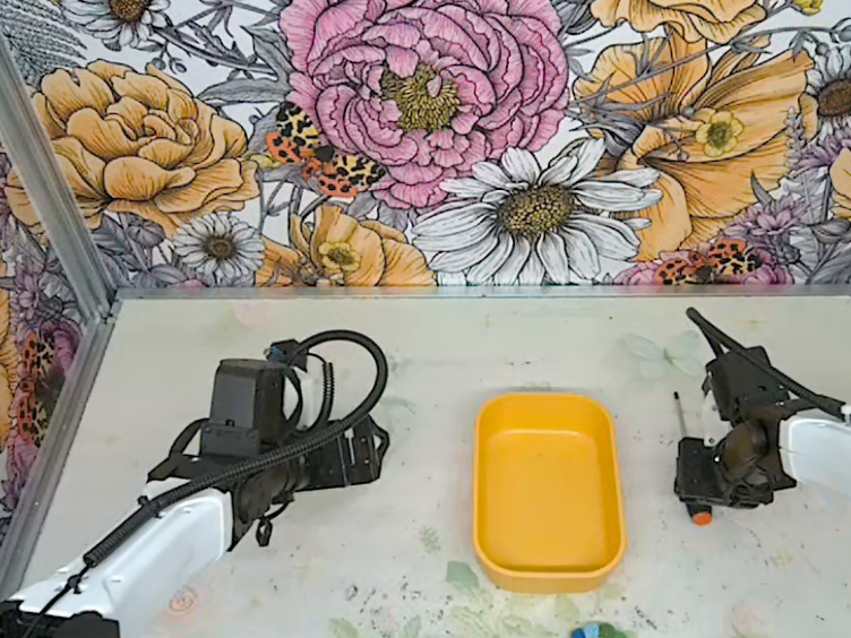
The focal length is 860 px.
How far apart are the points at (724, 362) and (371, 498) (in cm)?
43.9
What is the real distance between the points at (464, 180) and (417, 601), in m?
0.543
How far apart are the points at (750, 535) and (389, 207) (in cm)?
62.6
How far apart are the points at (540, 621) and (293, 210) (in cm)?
63.5
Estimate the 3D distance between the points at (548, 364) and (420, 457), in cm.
21.8
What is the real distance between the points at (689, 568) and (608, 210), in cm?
49.1
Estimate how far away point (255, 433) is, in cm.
70.9
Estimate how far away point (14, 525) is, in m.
1.054
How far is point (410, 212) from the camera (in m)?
1.176
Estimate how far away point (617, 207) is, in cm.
117.0
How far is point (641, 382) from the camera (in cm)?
115.3
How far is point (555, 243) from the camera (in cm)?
121.8
